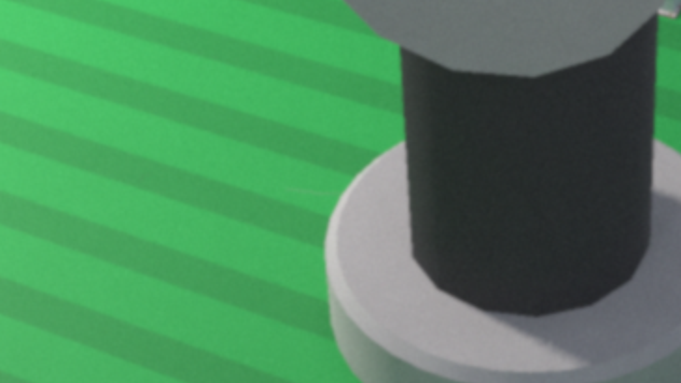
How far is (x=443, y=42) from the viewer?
63.6cm

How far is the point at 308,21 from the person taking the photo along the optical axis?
0.909 m

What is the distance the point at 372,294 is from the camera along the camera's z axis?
0.737m

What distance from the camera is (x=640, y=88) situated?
26.99 inches

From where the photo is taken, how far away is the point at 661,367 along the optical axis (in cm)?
71.6

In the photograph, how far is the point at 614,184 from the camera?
2.296 feet

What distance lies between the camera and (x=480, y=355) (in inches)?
28.08
